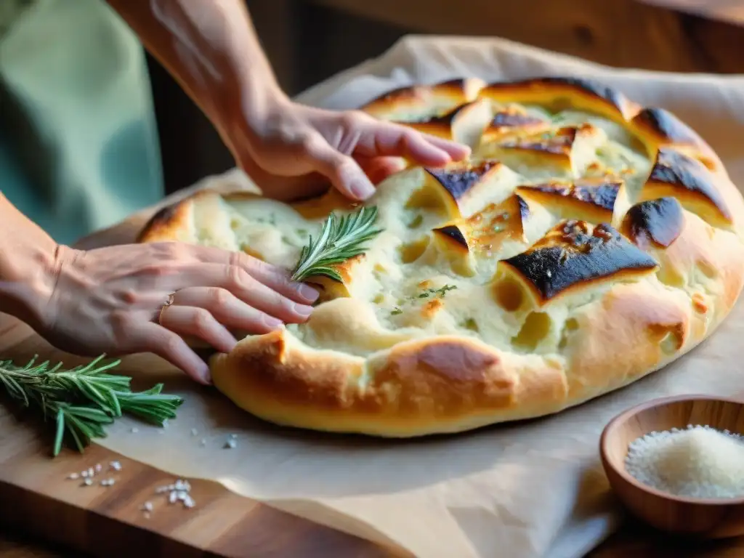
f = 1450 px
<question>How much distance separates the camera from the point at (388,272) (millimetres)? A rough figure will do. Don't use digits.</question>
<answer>nine hundred thirty-one millimetres</answer>
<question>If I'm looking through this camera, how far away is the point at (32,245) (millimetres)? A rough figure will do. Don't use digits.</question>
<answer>nine hundred twenty-eight millimetres</answer>
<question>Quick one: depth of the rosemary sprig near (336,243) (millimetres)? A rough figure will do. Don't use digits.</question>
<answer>nine hundred thirty-one millimetres</answer>
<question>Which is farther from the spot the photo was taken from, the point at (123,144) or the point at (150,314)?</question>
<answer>the point at (123,144)</answer>
